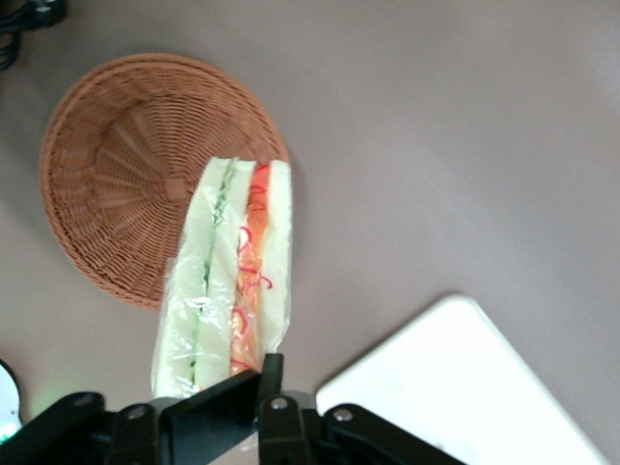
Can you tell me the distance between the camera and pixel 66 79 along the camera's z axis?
0.48 m

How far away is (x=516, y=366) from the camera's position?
523 millimetres

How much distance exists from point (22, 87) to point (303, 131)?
34.9cm

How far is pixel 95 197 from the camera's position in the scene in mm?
497

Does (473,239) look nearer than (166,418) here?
No

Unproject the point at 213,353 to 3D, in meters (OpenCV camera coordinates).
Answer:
(-0.036, 0.045, 0.145)

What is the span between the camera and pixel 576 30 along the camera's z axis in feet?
1.46

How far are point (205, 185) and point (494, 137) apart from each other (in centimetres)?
40.6

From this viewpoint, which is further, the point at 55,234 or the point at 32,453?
the point at 55,234

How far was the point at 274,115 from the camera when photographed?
1.571 feet

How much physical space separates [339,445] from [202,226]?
0.331ft

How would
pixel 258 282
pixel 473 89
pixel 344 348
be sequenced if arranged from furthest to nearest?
pixel 344 348 > pixel 473 89 > pixel 258 282

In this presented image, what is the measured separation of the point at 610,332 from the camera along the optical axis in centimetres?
50.9

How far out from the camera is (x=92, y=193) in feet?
1.63

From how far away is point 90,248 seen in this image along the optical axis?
487 mm

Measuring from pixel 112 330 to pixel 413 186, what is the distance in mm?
451

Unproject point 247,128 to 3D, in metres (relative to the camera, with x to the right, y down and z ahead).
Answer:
(-0.072, -0.119, 0.457)
